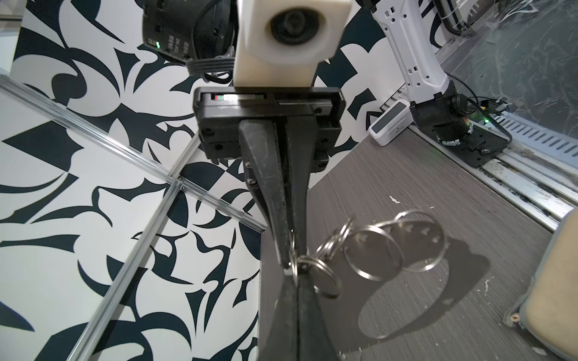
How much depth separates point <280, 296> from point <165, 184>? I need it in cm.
about 69 centimetres
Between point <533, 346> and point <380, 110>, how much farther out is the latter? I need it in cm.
about 50 centimetres
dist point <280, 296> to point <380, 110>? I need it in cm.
about 80 centimetres
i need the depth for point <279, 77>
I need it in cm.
about 13 centimetres
